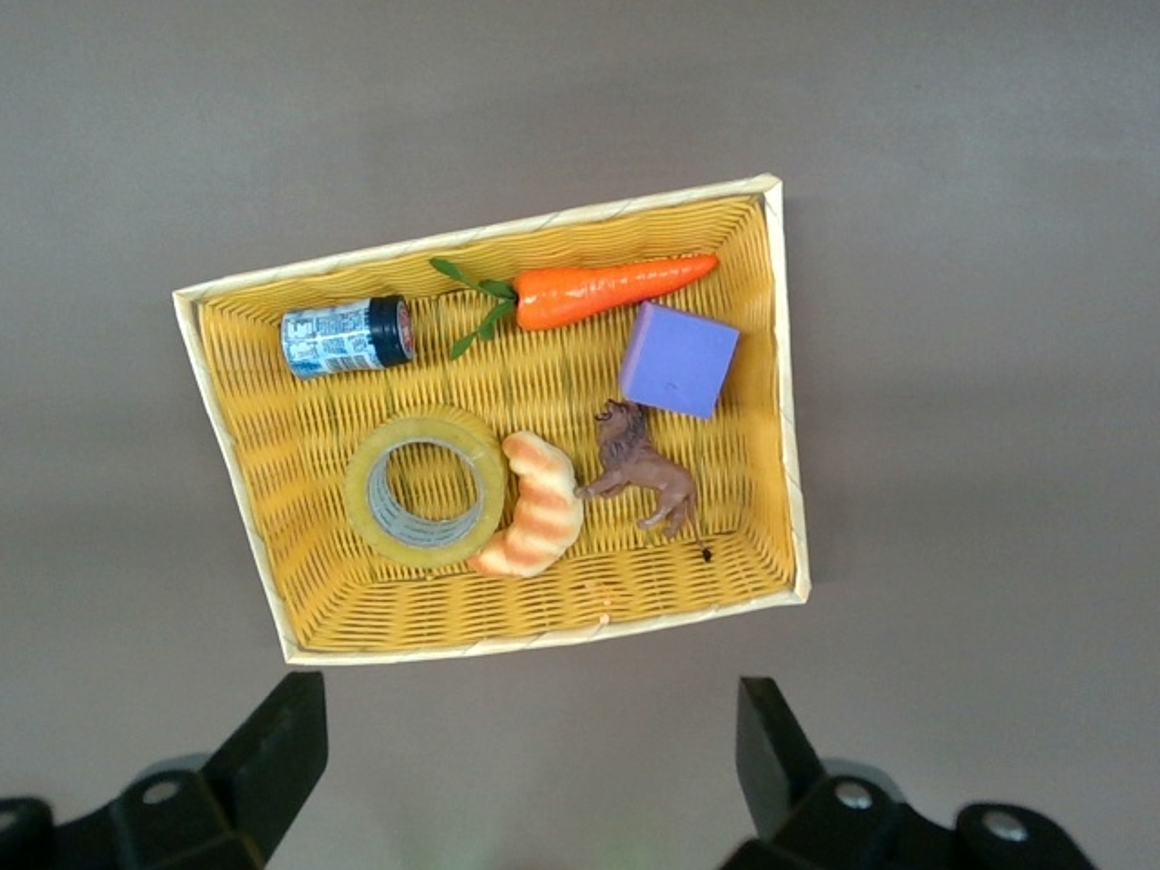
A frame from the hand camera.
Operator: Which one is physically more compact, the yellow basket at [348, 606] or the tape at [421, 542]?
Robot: The tape.
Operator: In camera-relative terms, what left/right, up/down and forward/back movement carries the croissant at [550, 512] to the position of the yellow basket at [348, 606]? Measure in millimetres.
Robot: Left: 161 mm, down: 80 mm, forward: 45 mm.
